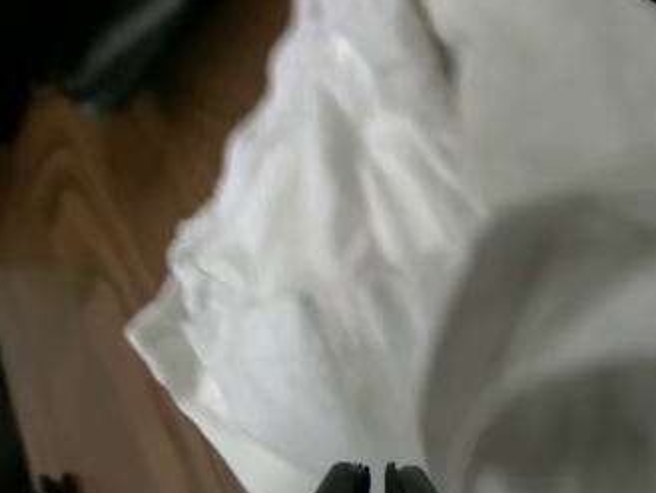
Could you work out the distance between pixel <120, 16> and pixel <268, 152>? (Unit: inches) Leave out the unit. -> 6
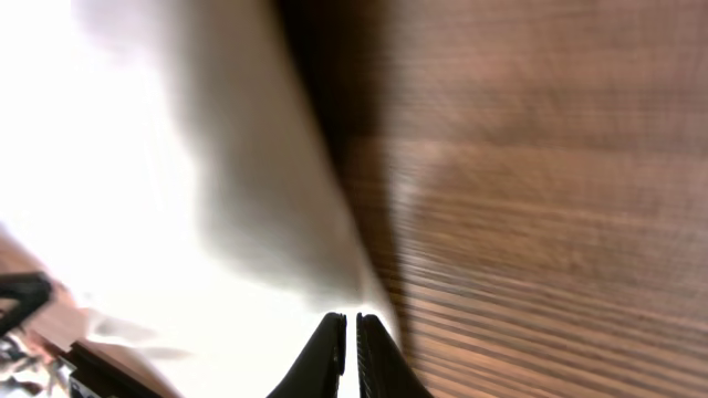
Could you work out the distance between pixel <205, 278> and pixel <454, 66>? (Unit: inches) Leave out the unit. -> 6
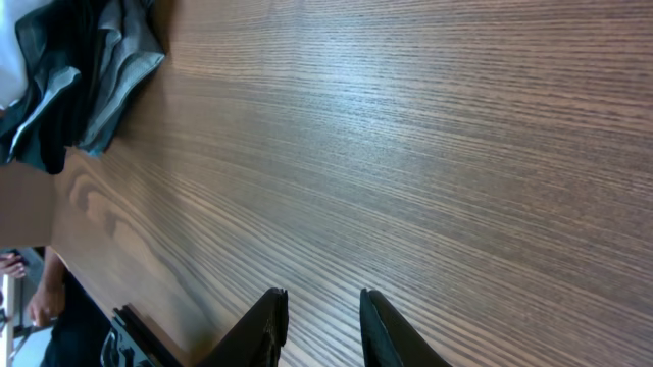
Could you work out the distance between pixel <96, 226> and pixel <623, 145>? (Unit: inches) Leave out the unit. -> 27
